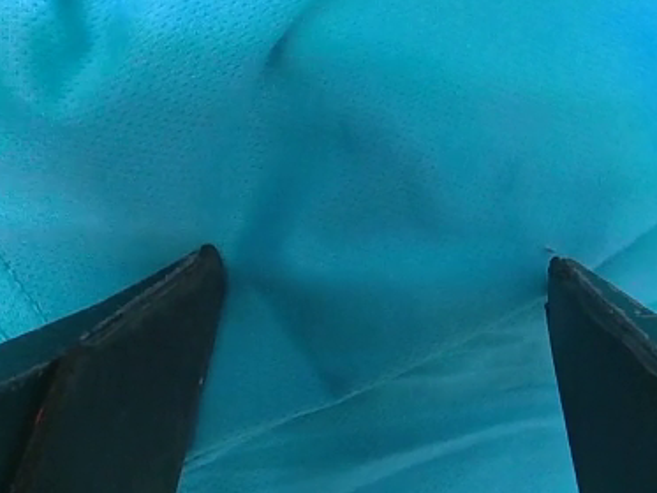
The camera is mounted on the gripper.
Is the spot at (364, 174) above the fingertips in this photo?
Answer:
yes
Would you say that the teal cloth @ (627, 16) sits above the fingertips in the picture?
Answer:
yes
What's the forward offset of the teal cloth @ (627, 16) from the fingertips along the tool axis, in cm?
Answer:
5.9 centimetres
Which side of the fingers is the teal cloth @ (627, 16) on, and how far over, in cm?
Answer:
right: 5.9 centimetres
